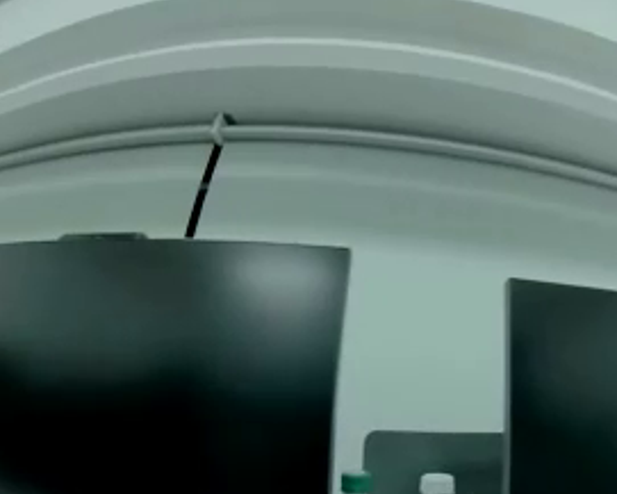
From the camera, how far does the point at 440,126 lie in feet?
2.993

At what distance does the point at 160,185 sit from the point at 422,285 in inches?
31.44

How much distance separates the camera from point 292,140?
1029 mm

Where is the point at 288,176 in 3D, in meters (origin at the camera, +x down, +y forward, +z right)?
(-0.188, 0.989, -0.057)

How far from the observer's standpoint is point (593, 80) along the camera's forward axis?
0.762m

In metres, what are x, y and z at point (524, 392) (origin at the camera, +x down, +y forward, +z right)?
(0.130, 0.250, 0.192)

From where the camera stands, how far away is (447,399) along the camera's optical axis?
0.660 metres

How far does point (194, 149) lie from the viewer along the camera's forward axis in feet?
3.635

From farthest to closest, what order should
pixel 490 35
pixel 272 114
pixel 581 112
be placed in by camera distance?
pixel 272 114 → pixel 490 35 → pixel 581 112

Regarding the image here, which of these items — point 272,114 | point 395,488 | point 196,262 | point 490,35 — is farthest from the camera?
point 272,114

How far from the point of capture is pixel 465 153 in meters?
0.904

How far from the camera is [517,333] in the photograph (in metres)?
0.278

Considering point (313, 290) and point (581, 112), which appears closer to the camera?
point (313, 290)

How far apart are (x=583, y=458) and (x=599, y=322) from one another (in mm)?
148

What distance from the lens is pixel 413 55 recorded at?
82.2 cm

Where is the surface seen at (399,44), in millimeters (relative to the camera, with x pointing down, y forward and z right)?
(-552, 895, 199)

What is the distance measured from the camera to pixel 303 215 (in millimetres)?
926

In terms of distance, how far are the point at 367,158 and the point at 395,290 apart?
1.274 feet

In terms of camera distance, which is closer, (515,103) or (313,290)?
(313,290)

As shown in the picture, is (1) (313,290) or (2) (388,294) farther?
(2) (388,294)

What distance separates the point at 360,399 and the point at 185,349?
511 mm

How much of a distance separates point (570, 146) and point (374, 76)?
0.571 metres

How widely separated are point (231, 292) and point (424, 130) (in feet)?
2.670
